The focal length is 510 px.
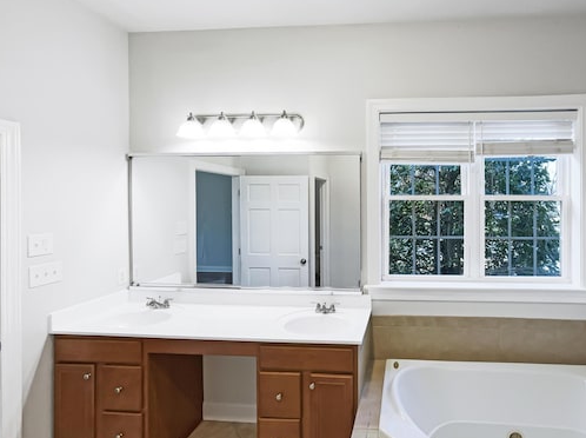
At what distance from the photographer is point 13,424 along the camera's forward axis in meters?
2.37

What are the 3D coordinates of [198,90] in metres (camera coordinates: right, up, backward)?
(-0.62, 0.84, -3.40)

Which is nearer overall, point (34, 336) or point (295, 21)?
point (34, 336)

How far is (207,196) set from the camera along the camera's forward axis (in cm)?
337

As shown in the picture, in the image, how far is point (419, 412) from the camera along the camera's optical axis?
2773mm

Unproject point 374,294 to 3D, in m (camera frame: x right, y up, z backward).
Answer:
(0.51, -0.48, -3.21)

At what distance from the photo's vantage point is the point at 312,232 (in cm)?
327

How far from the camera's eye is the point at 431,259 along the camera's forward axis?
133 inches

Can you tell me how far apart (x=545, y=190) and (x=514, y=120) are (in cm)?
49

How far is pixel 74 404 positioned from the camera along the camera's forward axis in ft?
8.69

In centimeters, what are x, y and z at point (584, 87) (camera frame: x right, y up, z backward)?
(173, 78, -311)

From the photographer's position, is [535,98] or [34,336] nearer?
[34,336]

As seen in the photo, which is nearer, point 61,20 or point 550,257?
point 61,20

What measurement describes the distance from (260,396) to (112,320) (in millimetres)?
1027

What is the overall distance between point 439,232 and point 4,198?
8.21 ft

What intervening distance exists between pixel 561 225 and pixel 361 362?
162 cm

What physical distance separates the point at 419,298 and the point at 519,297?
59 centimetres

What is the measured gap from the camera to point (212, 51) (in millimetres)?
3379

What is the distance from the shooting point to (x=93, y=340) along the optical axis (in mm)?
2650

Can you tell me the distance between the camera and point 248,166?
131 inches

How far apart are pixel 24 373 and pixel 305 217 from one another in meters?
1.78
